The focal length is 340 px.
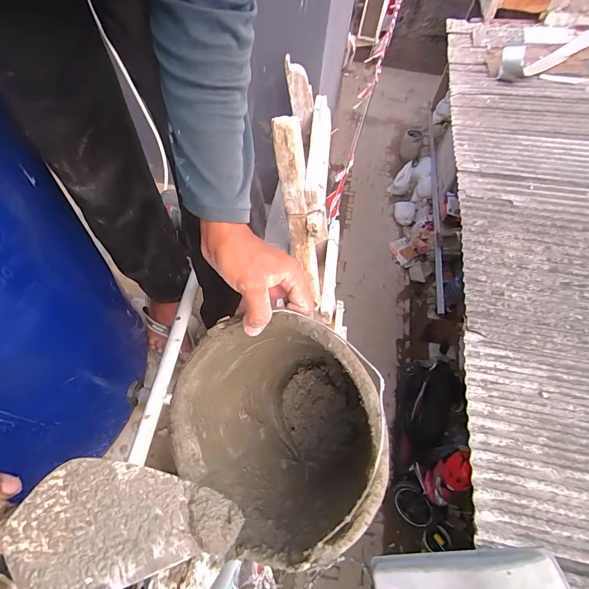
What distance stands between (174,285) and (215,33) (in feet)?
2.06

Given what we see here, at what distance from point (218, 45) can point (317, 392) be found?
1.311 feet

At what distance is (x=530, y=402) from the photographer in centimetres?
157.3

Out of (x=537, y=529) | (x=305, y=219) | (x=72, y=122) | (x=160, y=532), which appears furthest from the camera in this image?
(x=537, y=529)

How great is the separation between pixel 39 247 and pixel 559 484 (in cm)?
189.4

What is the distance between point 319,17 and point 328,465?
37.21 inches

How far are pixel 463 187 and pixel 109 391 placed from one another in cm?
244.8

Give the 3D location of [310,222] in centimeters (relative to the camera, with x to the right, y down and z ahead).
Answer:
(3.6, -16.6, 81.2)

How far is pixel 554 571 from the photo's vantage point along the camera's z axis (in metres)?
0.53

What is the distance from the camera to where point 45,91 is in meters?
0.43

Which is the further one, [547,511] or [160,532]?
[547,511]

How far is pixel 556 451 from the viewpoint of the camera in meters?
1.45

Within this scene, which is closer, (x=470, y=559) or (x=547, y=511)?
(x=470, y=559)

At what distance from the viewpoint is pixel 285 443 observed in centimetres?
49.6

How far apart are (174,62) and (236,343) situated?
28.6 centimetres

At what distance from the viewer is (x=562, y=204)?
2185 millimetres

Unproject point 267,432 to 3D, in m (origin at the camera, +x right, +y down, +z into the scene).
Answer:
(-0.042, 0.204, 0.494)

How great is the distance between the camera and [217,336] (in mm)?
384

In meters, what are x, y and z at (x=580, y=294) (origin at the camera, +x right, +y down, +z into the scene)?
(1.498, 0.007, 1.820)

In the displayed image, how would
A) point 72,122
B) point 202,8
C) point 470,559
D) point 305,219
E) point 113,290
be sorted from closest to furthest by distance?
point 202,8
point 72,122
point 470,559
point 113,290
point 305,219

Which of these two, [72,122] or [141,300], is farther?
[141,300]

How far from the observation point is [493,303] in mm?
1893

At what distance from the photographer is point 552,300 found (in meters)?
1.83
